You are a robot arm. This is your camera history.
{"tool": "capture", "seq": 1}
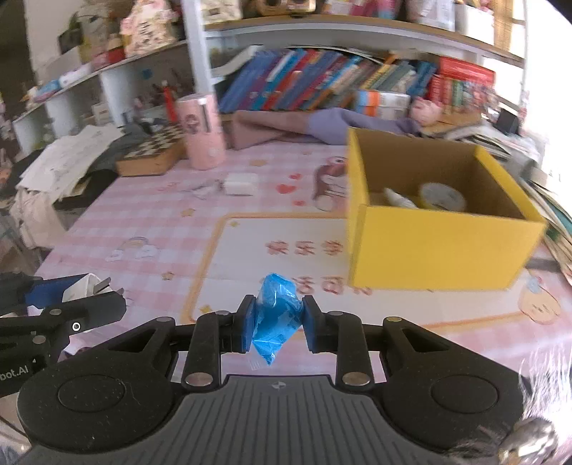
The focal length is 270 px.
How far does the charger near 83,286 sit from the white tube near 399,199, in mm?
405
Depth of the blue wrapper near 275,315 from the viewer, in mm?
129
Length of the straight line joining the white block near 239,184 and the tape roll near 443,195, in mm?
359
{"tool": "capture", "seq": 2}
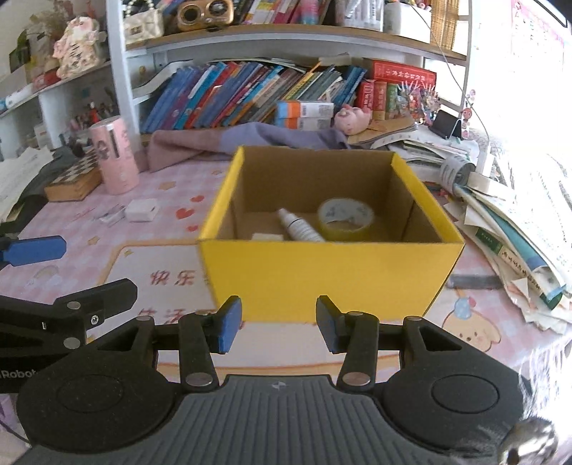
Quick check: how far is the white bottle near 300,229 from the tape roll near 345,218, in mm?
98
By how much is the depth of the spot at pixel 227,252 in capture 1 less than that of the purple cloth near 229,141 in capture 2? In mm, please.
216
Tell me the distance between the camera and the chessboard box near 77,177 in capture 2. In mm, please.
500
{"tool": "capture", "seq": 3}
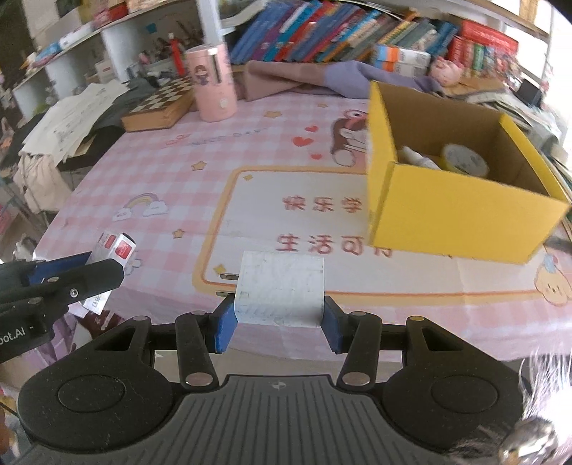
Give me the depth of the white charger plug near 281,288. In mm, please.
137
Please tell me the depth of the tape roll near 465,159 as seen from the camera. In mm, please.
345
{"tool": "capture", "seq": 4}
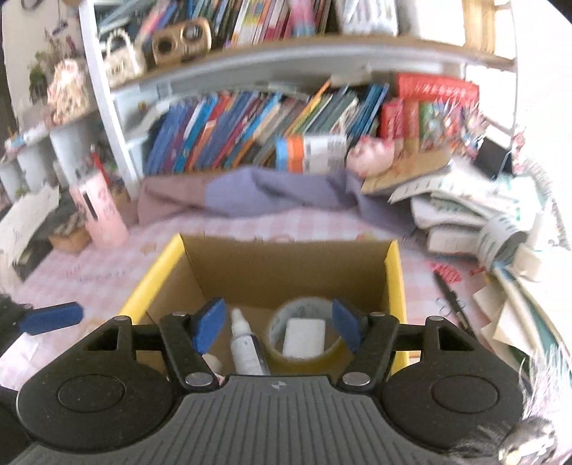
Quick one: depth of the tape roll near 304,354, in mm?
250
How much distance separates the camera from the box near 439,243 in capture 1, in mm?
237
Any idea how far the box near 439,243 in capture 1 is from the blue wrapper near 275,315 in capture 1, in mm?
202
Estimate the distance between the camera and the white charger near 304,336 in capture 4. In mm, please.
268
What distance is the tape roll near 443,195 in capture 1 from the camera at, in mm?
390
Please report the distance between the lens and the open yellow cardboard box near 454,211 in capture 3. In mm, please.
217
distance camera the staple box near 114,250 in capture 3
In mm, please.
143
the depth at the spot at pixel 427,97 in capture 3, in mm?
314
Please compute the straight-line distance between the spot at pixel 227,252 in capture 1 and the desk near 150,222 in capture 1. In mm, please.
180
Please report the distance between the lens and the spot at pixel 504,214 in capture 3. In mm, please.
197
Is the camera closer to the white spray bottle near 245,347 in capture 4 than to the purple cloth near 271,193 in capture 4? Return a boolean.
true
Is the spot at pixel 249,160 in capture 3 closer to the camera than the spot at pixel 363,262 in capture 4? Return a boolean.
false
